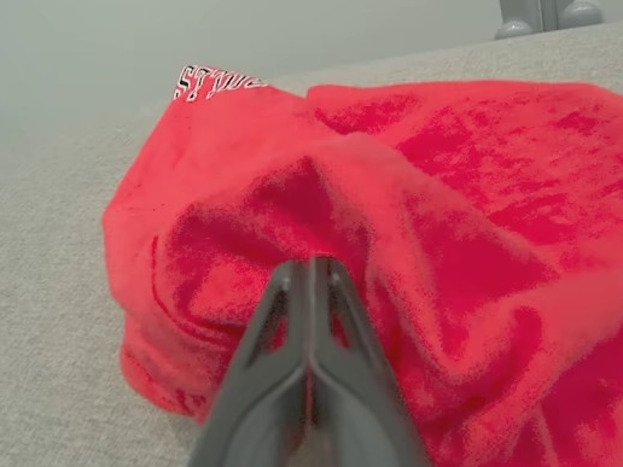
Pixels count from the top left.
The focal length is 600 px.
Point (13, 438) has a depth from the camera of 22.1 cm.
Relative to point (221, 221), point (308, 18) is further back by 58.9 cm.
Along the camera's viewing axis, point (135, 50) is 82.8 cm out.
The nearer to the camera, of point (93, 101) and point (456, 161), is point (456, 161).
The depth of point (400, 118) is 20.7 cm.
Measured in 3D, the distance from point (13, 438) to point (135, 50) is 70.8 cm.
